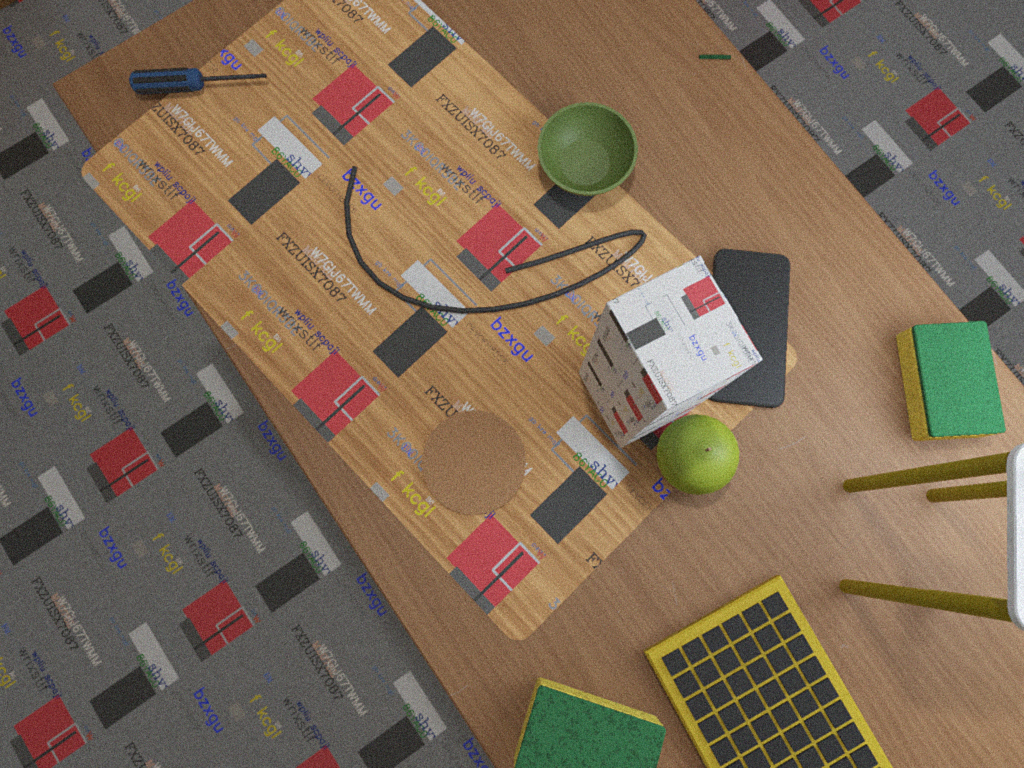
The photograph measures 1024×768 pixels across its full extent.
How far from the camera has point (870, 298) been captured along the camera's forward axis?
696 mm

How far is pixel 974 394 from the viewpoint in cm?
64.4

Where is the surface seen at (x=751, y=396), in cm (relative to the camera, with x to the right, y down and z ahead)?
(20.9, 1.1, 66.9)

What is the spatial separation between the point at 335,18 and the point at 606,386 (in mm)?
464

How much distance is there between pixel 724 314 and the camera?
0.474m

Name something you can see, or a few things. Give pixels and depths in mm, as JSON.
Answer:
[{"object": "bowl", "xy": [587, 148], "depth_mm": 720}]

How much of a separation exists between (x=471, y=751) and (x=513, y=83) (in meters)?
1.231

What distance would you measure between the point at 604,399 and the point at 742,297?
16.9 centimetres

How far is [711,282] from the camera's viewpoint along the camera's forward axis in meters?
0.478

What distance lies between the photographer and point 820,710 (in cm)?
61.5

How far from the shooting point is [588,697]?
61.0 cm

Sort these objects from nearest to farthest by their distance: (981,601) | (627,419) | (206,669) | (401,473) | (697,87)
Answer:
(981,601)
(627,419)
(401,473)
(697,87)
(206,669)

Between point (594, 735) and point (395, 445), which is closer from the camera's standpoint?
point (594, 735)

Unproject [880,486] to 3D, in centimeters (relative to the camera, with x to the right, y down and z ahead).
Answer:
(28.8, 8.0, 59.9)

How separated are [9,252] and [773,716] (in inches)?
69.21

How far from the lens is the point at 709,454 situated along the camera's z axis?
60.6cm

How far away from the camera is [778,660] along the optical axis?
0.619m

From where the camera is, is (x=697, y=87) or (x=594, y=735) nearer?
(x=594, y=735)
